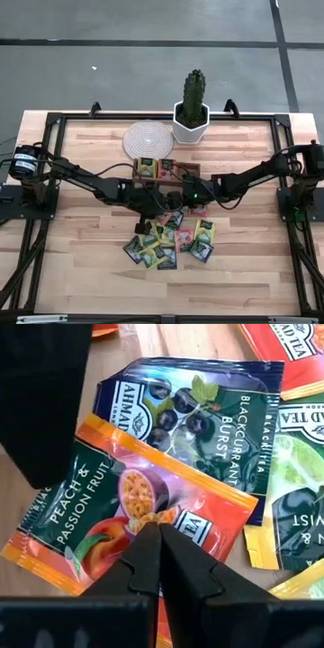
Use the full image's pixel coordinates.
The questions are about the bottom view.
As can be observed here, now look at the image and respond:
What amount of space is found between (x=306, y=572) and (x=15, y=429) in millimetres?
111

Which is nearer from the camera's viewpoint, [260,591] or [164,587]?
[260,591]

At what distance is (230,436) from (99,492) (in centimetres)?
5.7

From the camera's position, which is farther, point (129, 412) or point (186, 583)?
point (129, 412)

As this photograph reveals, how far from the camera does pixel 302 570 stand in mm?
113

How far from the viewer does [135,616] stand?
3.4 centimetres

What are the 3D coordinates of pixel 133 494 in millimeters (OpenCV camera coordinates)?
(-11, 3, 114)

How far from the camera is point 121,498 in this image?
0.113 m

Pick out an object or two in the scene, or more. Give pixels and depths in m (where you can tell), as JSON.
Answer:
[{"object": "dark blue blackcurrant packet", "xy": [202, 414]}, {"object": "orange-red peach-and-passion-fruit tea packet", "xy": [127, 517], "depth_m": 0.111}]

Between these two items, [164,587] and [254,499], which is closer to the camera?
[164,587]

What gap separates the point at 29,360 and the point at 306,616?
0.228 ft

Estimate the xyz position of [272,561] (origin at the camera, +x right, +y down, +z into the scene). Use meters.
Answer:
(0.041, 0.028, 0.114)

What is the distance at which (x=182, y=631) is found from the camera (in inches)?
2.94

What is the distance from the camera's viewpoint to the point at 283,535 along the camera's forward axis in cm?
11.5

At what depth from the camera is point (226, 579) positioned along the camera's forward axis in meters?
0.067

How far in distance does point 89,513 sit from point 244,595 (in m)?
0.069

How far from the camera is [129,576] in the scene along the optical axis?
0.065 meters

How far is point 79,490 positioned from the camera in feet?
0.373
